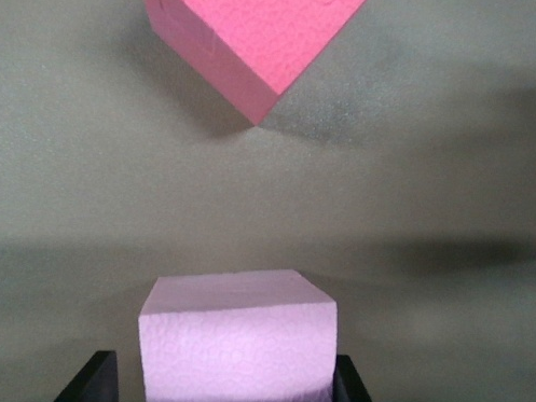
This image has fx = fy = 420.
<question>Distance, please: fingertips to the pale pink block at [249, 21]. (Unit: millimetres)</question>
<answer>129 millimetres</answer>
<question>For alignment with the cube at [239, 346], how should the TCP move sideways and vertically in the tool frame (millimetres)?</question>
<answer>right 8 millimetres, up 29 millimetres</answer>
